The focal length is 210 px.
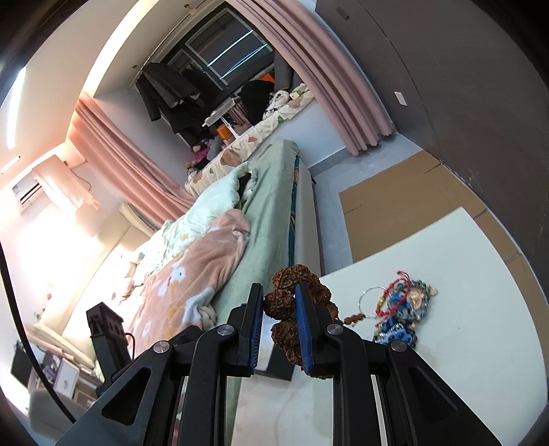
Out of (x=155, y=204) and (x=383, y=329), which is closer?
(x=383, y=329)

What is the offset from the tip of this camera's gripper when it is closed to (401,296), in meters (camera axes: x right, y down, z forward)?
(0.162, 0.043, 0.107)

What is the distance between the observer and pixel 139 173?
1742mm

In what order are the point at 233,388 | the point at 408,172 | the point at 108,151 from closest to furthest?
the point at 233,388 → the point at 408,172 → the point at 108,151

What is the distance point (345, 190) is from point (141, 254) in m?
1.59

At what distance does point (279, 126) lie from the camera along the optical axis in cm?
153.9

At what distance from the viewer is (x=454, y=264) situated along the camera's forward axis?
0.21 meters

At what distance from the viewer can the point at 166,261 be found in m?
1.11

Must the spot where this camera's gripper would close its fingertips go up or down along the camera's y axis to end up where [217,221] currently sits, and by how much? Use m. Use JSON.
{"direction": "up", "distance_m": 0.092}

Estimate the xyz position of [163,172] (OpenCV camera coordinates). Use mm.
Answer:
(-1167, -651, 1858)

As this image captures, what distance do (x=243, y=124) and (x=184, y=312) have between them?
2.28m

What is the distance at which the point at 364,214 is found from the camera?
1.08 metres

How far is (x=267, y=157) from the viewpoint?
1.36 m

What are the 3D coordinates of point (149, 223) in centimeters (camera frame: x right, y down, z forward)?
(-158.2, -15.8, 225.4)

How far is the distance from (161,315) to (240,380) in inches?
13.50

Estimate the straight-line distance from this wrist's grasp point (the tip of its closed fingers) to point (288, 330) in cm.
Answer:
2.9

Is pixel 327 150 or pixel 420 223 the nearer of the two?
pixel 420 223

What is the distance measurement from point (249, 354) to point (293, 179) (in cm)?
118.4

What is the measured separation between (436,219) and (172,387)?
1001 mm

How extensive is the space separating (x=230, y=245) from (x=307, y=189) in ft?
2.53

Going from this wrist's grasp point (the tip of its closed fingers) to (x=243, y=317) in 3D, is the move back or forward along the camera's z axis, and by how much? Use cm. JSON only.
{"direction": "back", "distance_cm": 4.3}

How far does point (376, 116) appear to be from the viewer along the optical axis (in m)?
1.27

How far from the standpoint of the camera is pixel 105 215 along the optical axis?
6.114 feet

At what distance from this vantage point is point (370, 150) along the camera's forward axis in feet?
4.87

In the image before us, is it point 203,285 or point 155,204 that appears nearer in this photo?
point 203,285

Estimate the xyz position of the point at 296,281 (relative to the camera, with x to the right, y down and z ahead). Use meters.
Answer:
(0.011, 0.027, 0.124)

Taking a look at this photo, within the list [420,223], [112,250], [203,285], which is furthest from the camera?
[112,250]
